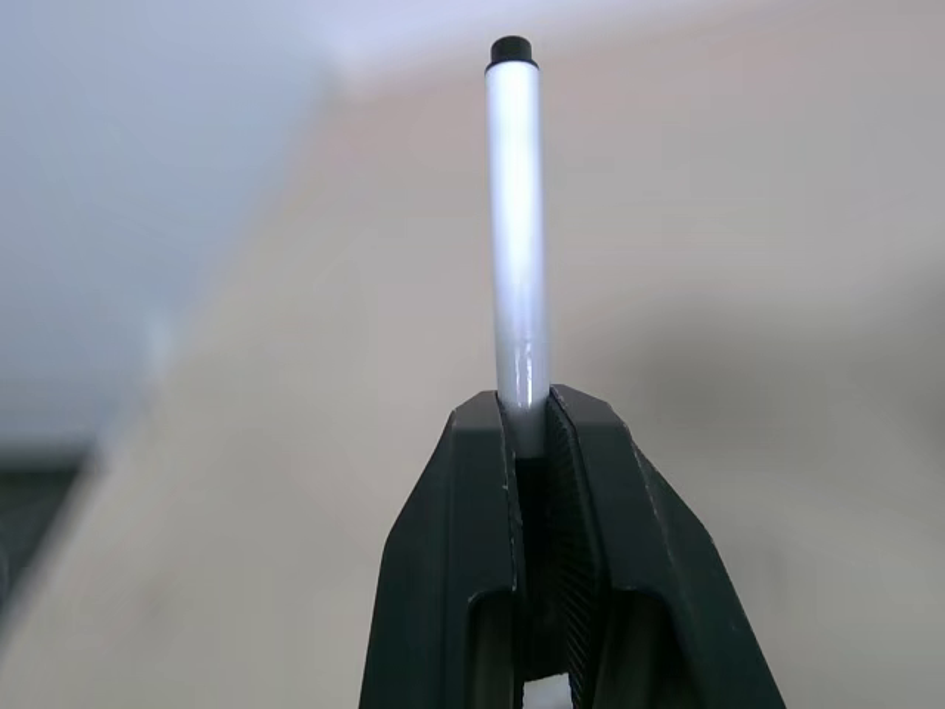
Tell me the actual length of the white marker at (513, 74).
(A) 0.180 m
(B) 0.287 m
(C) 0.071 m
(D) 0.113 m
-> (C)
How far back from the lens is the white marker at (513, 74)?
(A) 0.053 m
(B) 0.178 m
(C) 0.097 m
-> (C)
